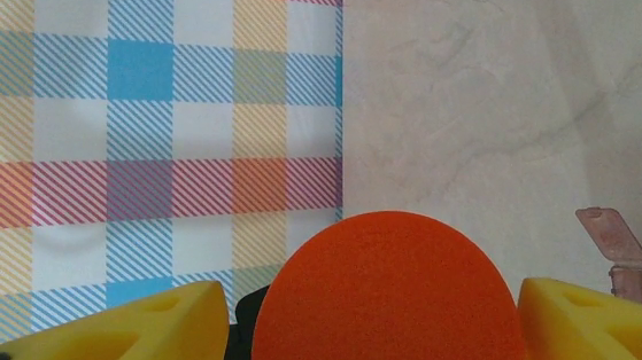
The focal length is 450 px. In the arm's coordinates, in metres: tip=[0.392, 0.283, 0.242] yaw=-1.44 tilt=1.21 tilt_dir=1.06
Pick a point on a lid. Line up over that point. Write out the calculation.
Lid: at (605, 226)
Where the gripper would land: (369, 303)
Gap right in the picture ≈ -0.089 m (measured in the arm's xy plane; from this camera angle, the point appears right of the landing spot)
Gap up in the picture ≈ 0.003 m
Picture right, in the arm's axes = (cos(yaw), sin(yaw)) = (cos(-1.44), sin(-1.44)) = (0.130, -0.991)
Picture up, in the arm's axes = (-sin(yaw), cos(yaw)) = (0.991, 0.130)
Move = gap right × picture right + gap up × picture up = -0.089 × (0.130, -0.991) + 0.003 × (0.991, 0.130) = (-0.009, 0.089) m
Goal = tip + move = (0.392, 0.283) + (-0.009, 0.089) = (0.383, 0.372) m
Distance to move = √((-0.009)² + 0.089²) = 0.089 m
Lined up before moving (within 0.02 m)? 0.089 ≥ 0.02, so no
